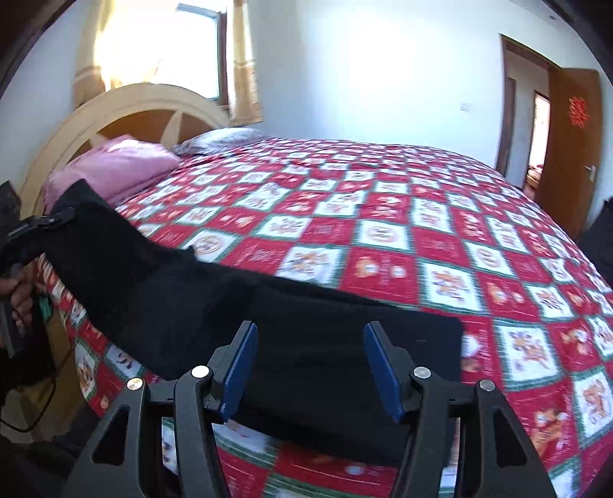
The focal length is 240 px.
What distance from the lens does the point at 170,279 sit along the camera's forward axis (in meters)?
0.269

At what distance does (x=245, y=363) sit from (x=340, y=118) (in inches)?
96.49

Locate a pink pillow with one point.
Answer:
[115,169]

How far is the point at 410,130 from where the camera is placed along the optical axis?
1.856 m

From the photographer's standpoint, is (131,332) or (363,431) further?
(131,332)

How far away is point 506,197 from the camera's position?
0.563 meters

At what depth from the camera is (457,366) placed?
0.515 feet

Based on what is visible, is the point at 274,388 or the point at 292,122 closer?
the point at 274,388

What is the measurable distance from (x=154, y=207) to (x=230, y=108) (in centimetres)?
155.3

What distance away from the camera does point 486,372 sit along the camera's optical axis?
15.9 centimetres

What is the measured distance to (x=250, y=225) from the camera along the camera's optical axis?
40.6 cm

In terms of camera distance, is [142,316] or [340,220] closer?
[142,316]

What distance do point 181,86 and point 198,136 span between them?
39.9 cm

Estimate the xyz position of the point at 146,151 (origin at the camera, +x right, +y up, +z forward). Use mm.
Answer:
(-666, 461, 712)

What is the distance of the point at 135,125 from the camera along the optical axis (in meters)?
0.849

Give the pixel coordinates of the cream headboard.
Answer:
(115, 111)

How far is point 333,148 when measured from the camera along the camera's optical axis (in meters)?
1.035

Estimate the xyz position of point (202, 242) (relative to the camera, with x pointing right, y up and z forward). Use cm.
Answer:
(-17.4, 3.5, 35.5)

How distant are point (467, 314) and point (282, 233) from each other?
0.297 metres
